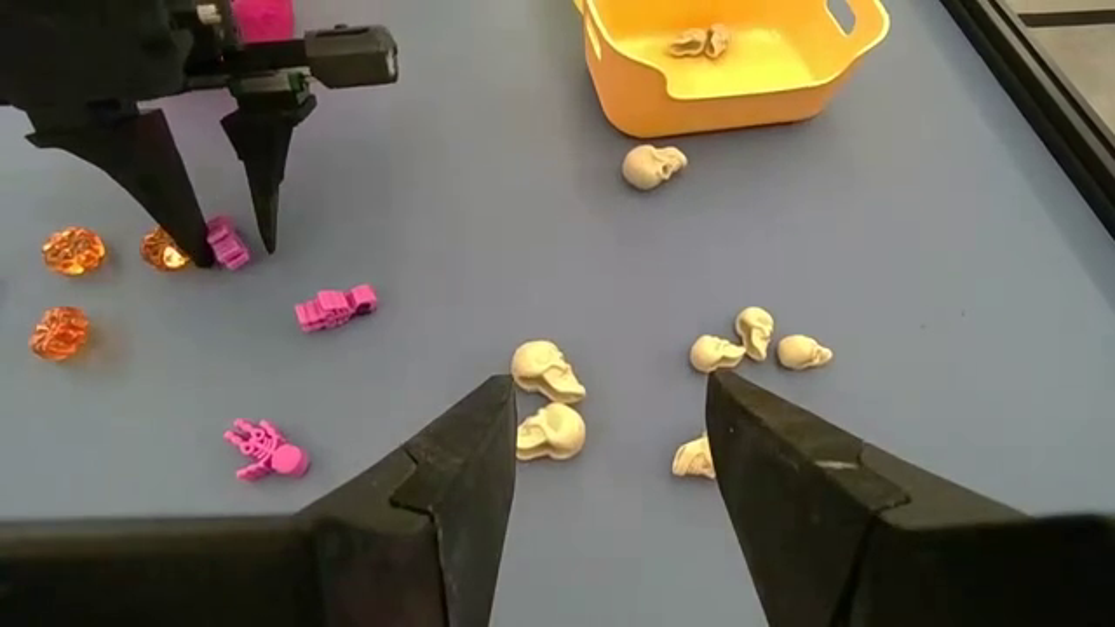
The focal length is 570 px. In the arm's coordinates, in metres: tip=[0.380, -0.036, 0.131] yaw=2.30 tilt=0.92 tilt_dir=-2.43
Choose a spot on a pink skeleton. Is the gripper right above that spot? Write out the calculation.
Pink skeleton: pixel (262, 443)
Spot straight below the gripper: (572, 537)
Offset right in the picture: about -0.124 m
Offset up in the picture: about 0.032 m
Picture right, in the arm's axes = (cos(yaw), sin(yaw)) = (cos(2.30), sin(2.30)) = (-0.666, 0.746)
Picture up, in the arm's axes = (-sin(yaw), cos(yaw)) = (-0.746, -0.666)
Move = offset right * picture right + offset up * picture up = -0.124 * (-0.666, 0.746) + 0.032 * (-0.746, -0.666) = (0.059, -0.114) m
New position = tip + move = (0.380, -0.036) + (0.059, -0.114) = (0.439, -0.150) m
Distance to move = sqrt(0.059^2 + (-0.114)^2) = 0.128 m
Lined up (within 0.02 m)? 0.128 >= 0.02, so no
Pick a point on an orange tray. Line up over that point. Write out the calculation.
Orange tray: pixel (718, 96)
Spot straight below the gripper: (572, 537)
Offset right in the picture: about 0.075 m
Offset up in the picture: about 0.208 m
Picture right, in the arm's axes = (cos(yaw), sin(yaw)) = (cos(2.30), sin(2.30)) = (-0.666, 0.746)
Picture up, in the arm's axes = (-sin(yaw), cos(yaw)) = (-0.746, -0.666)
Move = offset right * picture right + offset up * picture up = 0.075 * (-0.666, 0.746) + 0.208 * (-0.746, -0.666) = (-0.205, -0.083) m
New position = tip + move = (0.380, -0.036) + (-0.205, -0.083) = (0.175, -0.119) m
Distance to move = sqrt((-0.205)^2 + (-0.083)^2) = 0.221 m
Lined up before the move (within 0.02 m)? 0.221 >= 0.02, so no
